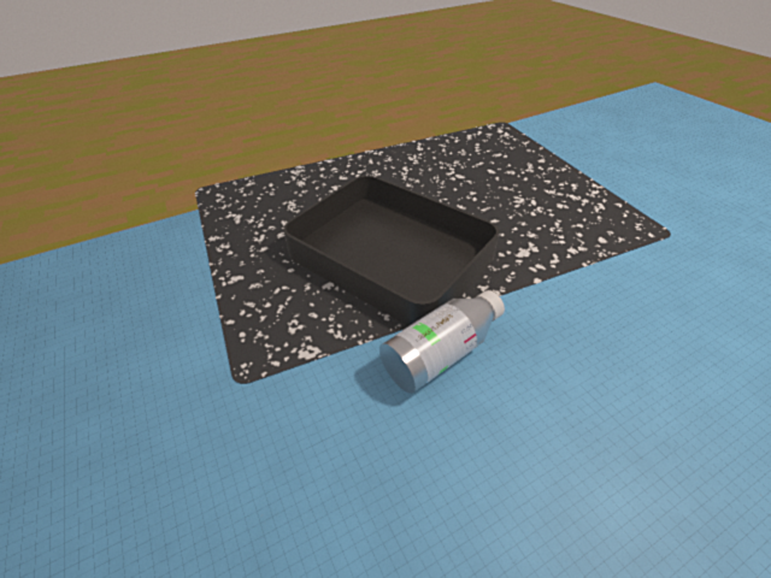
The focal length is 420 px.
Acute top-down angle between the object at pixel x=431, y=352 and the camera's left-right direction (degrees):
38
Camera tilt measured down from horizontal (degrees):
45
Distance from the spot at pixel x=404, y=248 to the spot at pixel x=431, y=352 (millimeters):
200
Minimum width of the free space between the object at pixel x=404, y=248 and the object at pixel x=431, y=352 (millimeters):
4
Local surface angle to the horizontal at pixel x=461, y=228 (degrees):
89
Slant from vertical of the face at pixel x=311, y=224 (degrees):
1
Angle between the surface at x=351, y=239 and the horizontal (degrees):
0
